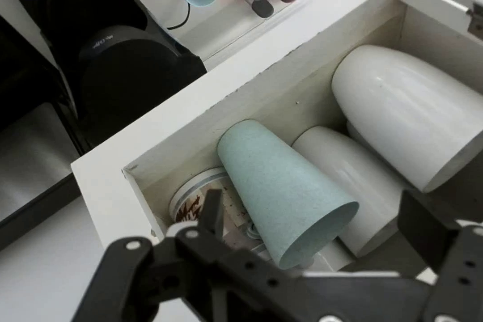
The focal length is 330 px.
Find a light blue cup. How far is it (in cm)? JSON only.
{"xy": [302, 209], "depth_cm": 25.9}
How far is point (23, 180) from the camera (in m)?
0.56
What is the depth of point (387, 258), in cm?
40.2
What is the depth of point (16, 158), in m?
0.58
